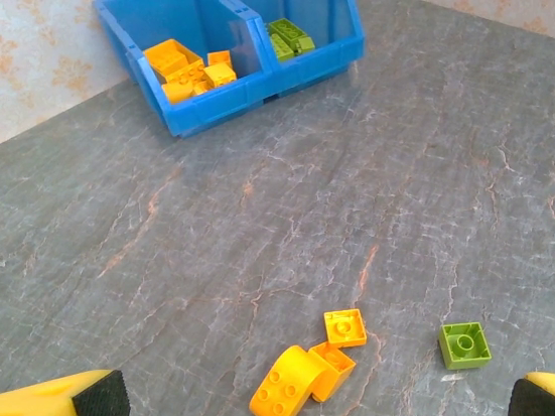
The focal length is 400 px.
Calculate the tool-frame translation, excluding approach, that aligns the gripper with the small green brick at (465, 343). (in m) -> 0.123 meters right, 0.147 meters down.
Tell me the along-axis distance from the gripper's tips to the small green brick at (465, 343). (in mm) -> 192 millimeters.
